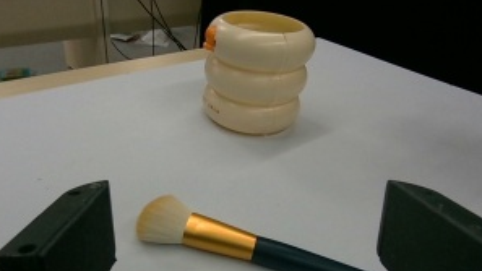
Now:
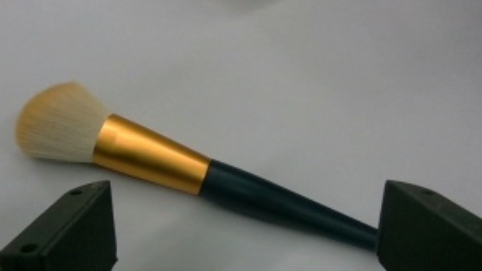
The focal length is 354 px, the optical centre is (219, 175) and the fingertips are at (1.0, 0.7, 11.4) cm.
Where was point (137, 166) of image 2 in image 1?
[210, 243]
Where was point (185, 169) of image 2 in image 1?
[241, 243]
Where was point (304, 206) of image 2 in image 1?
[325, 264]
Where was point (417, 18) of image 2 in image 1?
[387, 153]
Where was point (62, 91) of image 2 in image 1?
[163, 201]
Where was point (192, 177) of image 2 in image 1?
[246, 247]
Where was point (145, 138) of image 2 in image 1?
[214, 225]
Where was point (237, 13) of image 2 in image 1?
[263, 159]
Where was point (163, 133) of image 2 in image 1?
[225, 222]
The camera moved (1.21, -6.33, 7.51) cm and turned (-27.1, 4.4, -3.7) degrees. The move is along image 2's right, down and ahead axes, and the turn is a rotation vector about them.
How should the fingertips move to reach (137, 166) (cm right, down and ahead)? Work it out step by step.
In image 1: (210, 243)
Lens distortion: small
Without the rotation = (210, 243) rotated by (27.1, -4.4, 3.7) degrees = (183, 70)
Disparity in y = 70 - 166 = -96 px
Pixels from centre = 70 - 175 = -105 px
Depth = (focal length · move down - pixels from centre · move ahead) / disparity = (354 · (-6.33) - (-105) · 7.51) / (-96) = (-2240.82 - (-788.55)) / (-96) = -1452.27 / (-96) = 15.1 cm
Right of the camera = (x - centre x) · depth / focal length = (137 - 219) · 15.1 / 354 = -3.5 cm
Down from the camera = (y - centre y) · depth / focal length = (166 - 175) · 15.1 / 354 = -0.4 cm
From the fingertips = (right, down, depth) - fingertips = (-3.5, -0.4, 15.1) - (1.0, 0.7, 11.4) = (-4.5, -1.1, 3.7) cm
Between the fingers? no
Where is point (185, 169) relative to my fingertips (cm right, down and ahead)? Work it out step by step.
In image 1: (241, 243)
Lens distortion: small
Without the rotation = (241, 243) rotated by (27.1, -4.4, 3.7) degrees = (215, 72)
Disparity in y = 72 - 169 = -97 px
Pixels from centre = 72 - 175 = -103 px
Depth = (focal length · move down - pixels from centre · move ahead) / disparity = (354 · (-6.33) - (-103) · 7.51) / (-97) = (-2240.82 - (-773.53)) / (-97) = -1467.29 / (-97) = 15.1 cm
Right of the camera = (x - centre x) · depth / focal length = (185 - 219) · 15.1 / 354 = -1.5 cm
Down from the camera = (y - centre y) · depth / focal length = (169 - 175) · 15.1 / 354 = -0.3 cm
From the fingertips = (right, down, depth) - fingertips = (-1.5, -0.3, 15.1) - (1.0, 0.7, 11.4) = (-2.5, -1.0, 3.7) cm
Between the fingers? no
